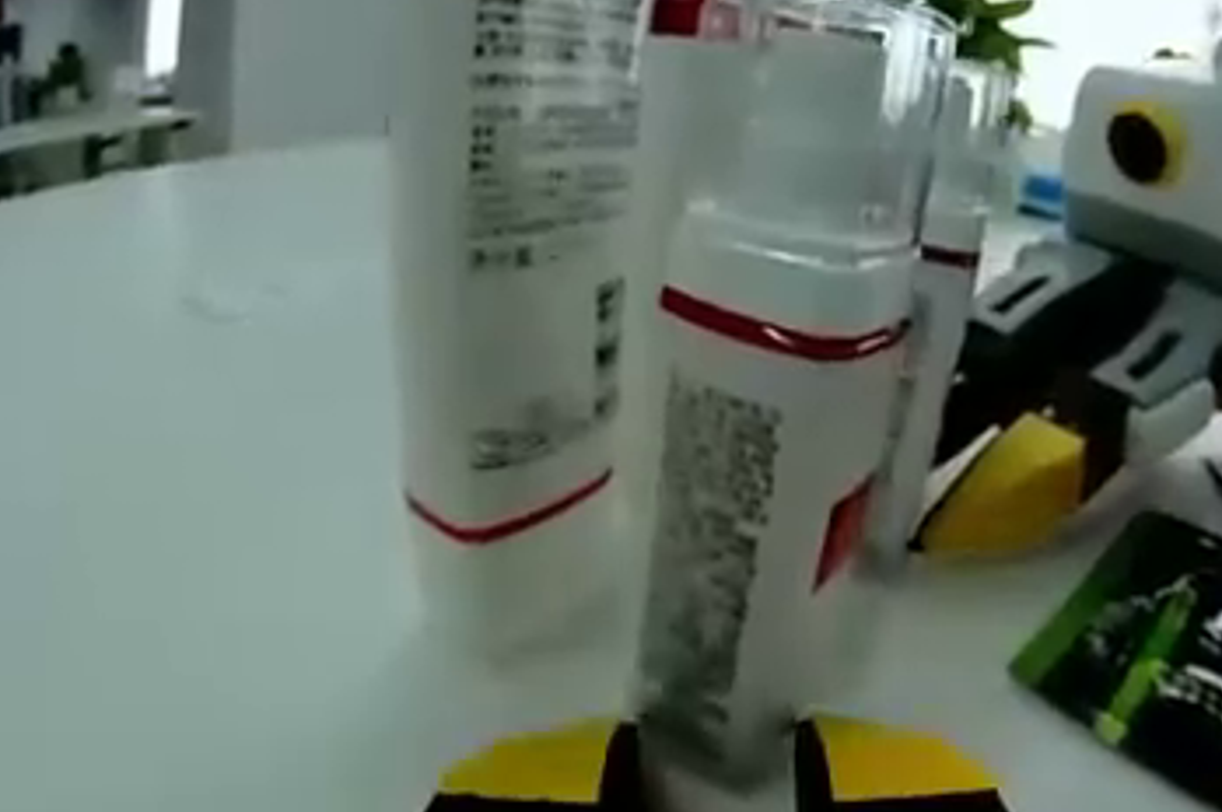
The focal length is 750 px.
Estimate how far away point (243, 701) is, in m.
0.11
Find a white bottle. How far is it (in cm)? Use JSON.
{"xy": [789, 260], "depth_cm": 8.1}
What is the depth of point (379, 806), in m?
0.10
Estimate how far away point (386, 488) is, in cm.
18.5
